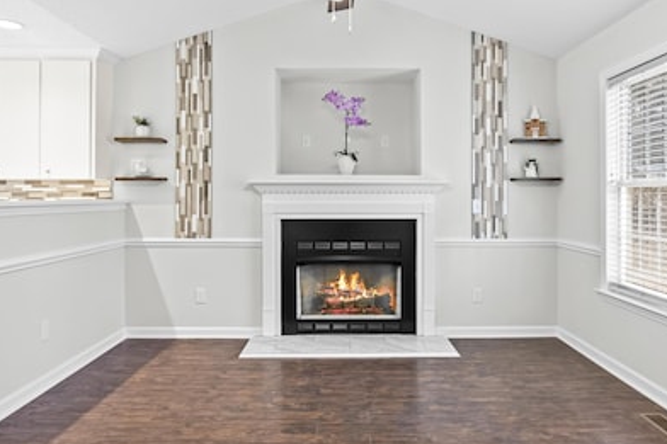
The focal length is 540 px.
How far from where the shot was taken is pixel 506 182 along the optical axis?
463 cm

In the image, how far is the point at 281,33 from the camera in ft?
15.2

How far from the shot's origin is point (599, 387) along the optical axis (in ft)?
11.3

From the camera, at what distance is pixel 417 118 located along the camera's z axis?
475 centimetres

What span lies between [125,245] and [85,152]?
85 centimetres

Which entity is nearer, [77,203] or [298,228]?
[77,203]

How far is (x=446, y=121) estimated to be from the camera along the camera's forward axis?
4617 mm

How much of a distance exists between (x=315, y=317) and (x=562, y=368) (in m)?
1.98

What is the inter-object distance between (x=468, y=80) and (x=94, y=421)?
3703 mm

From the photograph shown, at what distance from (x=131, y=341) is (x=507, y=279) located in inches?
127

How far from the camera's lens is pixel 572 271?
172 inches

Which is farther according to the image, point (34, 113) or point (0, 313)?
point (34, 113)

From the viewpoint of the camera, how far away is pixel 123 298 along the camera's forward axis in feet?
15.5

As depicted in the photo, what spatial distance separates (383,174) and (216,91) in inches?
65.6

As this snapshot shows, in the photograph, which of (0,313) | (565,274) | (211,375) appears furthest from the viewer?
(565,274)

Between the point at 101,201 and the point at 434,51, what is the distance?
9.78ft

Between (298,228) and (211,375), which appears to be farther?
(298,228)

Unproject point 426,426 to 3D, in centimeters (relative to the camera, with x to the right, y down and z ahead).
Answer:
(49, 107, 291)

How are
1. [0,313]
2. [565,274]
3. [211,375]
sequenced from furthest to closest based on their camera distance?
1. [565,274]
2. [211,375]
3. [0,313]

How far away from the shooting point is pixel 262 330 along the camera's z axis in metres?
4.70

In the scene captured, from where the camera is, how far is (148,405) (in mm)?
3238

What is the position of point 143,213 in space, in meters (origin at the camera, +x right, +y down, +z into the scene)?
(-1.62, -0.08, 4.72)

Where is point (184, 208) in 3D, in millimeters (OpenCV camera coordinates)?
(-1271, -124, 4703)
